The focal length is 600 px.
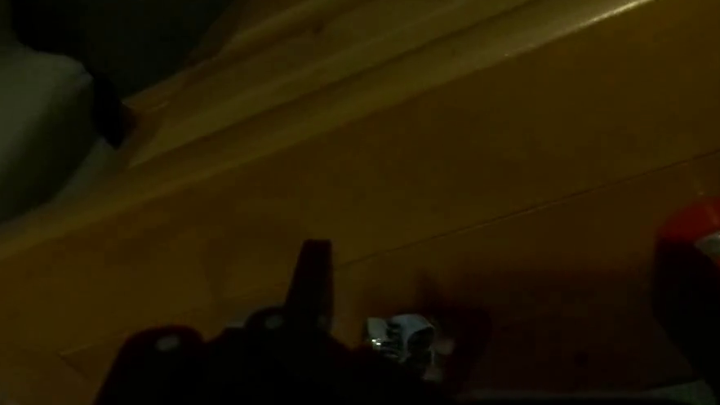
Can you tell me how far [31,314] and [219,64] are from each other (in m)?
0.245

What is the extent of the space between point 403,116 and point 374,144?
0.020m

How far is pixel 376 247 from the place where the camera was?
320mm

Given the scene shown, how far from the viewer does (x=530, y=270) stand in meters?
0.319

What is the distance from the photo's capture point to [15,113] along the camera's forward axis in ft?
3.362

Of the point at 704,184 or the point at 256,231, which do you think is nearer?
the point at 704,184

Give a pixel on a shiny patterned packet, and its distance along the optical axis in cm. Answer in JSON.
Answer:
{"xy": [402, 336], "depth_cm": 32.5}

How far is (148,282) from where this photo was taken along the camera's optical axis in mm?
356

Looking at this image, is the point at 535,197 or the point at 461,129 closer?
the point at 461,129

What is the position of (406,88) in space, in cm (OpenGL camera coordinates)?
(2.0, 5.0, -26.1)

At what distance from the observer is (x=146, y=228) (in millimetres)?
328

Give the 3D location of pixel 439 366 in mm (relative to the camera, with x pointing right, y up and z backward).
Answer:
(45, -92, -337)

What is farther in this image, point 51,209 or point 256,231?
point 51,209

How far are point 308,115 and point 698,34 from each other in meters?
0.169

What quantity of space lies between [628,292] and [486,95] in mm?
147

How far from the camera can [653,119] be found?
25.4cm

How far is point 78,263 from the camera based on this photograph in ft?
1.155

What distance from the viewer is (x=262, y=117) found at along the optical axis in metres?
0.311
